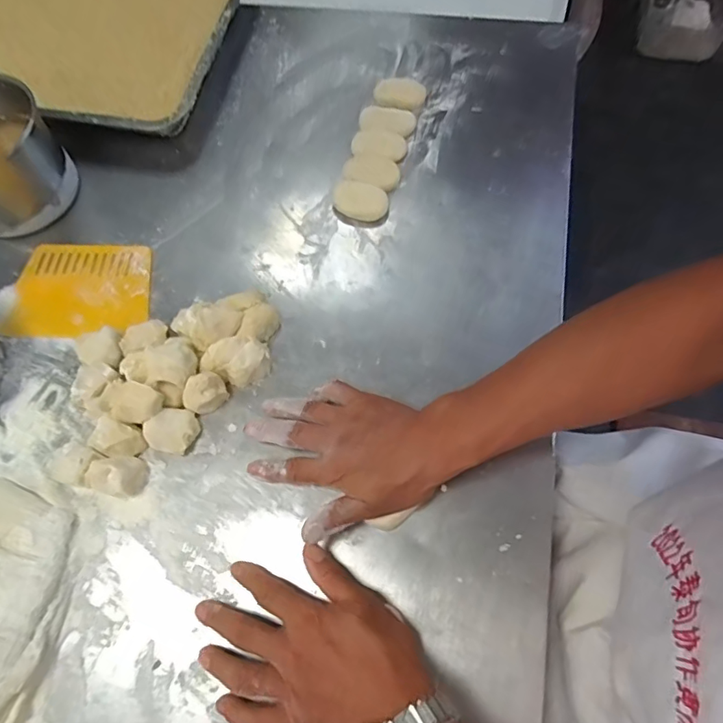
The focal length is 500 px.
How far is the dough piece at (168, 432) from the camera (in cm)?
48.0
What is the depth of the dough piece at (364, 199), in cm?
59.0
